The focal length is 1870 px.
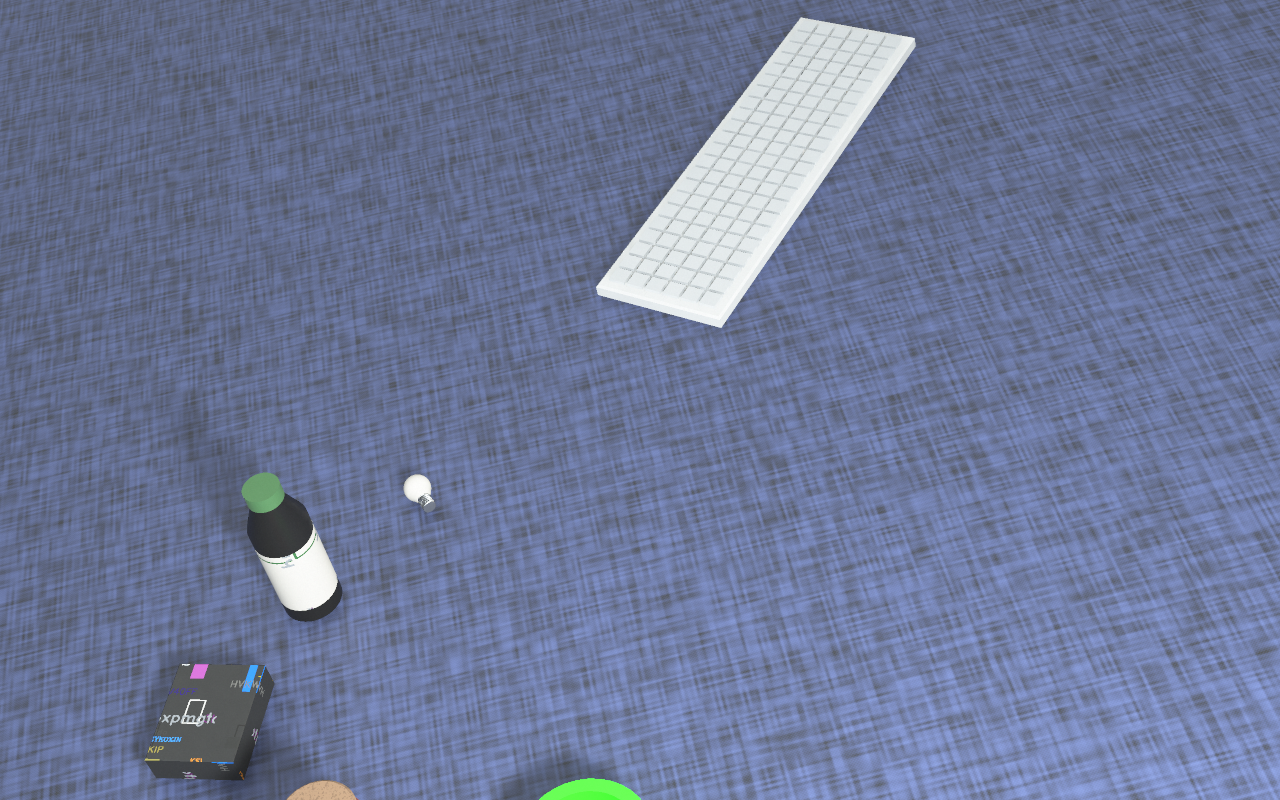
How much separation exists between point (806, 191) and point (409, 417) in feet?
1.42

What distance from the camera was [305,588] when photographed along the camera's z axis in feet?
4.89

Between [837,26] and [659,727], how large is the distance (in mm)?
851

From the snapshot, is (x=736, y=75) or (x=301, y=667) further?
(x=736, y=75)

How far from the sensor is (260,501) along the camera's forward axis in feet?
4.68

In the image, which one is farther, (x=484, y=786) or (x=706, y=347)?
(x=706, y=347)

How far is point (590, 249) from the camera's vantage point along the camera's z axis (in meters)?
1.78

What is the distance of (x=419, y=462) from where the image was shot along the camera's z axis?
1.62 m

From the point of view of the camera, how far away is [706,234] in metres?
1.74

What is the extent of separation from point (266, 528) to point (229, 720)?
0.15 metres

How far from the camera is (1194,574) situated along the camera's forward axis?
1408 mm

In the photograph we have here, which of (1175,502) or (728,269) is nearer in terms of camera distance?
(1175,502)

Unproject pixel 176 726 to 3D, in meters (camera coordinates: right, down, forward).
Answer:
(-0.357, 0.251, 1.436)

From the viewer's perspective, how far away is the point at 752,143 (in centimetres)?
182.2

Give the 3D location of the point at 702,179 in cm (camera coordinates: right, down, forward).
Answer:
(6.0, -21.3, 180.1)

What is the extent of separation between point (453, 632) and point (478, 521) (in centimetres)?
11.4

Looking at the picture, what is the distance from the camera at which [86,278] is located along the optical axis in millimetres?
1878
